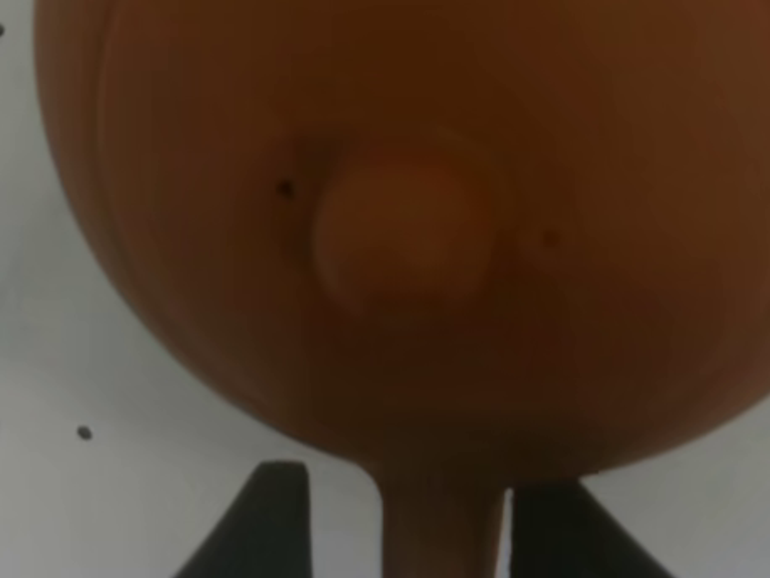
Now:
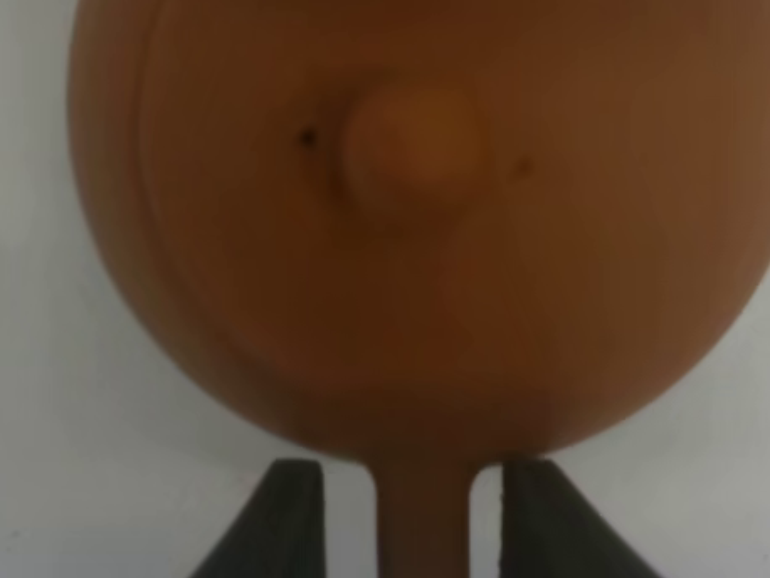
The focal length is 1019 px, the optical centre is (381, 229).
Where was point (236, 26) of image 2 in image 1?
[297, 46]
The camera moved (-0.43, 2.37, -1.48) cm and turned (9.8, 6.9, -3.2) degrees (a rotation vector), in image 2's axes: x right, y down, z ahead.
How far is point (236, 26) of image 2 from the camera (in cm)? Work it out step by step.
Match in image 1: (297, 46)
Lens distortion: small
Corrected for the turn = (297, 46) rotated by (-9.8, -6.9, 3.2) degrees = (179, 213)
Parallax in y = 213 − 26 = 187 px
Pixels from centre = 213 − 229 = -16 px
Depth = (focal length × move down − pixels from centre × move ahead) ÷ parallax = (1019 × 2.37 − (-16) × (-1.48)) ÷ 187 = (2415.03 − 23.68) ÷ 187 = 2391.35 ÷ 187 = 12.8 cm
